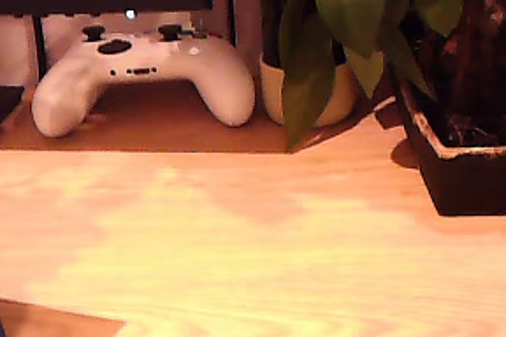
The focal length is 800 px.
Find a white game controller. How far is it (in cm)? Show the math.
Location: (97, 62)
Endpoints: (39, 83), (248, 71)
Size in the image = sqrt((248 - 39)**2 + (83 - 71)**2) = 209 px
True size ~ 14.9 cm
Depth = focal length * true size / size in the image = 800 * 14.9 / 209 = 57.0 cm
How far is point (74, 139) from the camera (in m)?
0.575
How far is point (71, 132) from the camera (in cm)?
58.3
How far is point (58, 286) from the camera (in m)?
0.426
